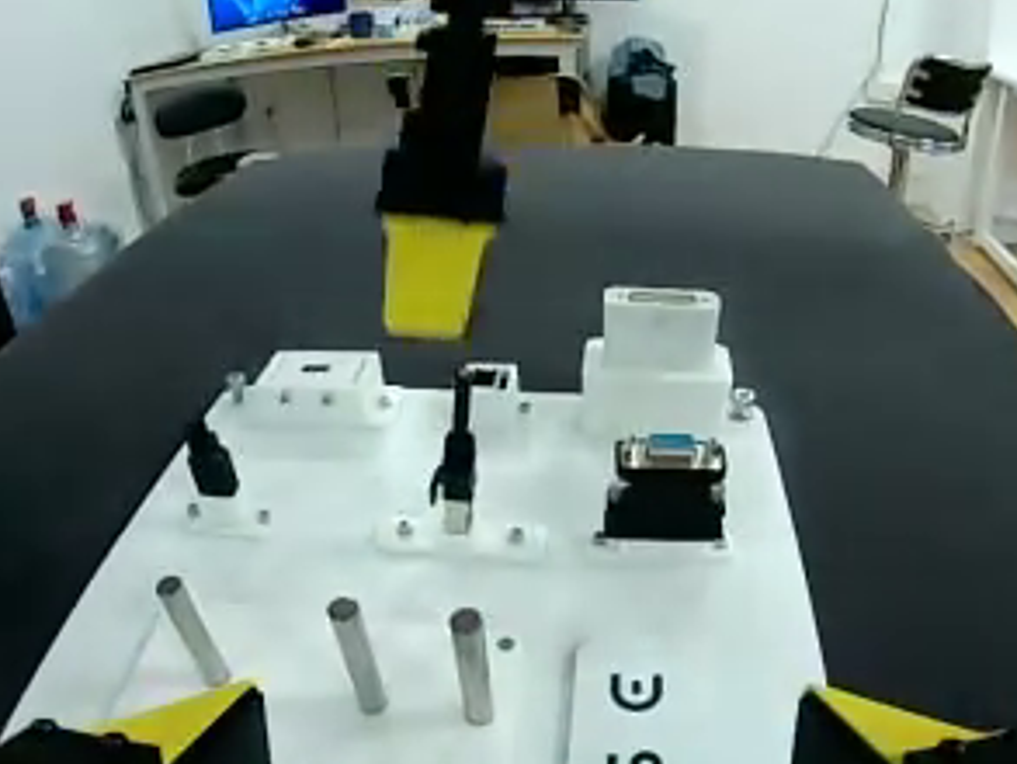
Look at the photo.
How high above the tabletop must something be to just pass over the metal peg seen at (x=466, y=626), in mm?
47 millimeters
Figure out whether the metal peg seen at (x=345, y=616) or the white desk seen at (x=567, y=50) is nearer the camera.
the metal peg
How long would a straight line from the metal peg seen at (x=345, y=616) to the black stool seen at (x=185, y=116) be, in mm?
2257 millimeters
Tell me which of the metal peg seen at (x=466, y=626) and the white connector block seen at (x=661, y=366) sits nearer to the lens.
the metal peg
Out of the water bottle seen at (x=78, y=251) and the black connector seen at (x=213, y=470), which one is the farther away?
the water bottle
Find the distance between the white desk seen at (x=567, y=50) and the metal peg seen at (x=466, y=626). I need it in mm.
2331 millimeters
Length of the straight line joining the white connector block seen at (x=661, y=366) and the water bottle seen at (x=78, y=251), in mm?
1941 millimeters
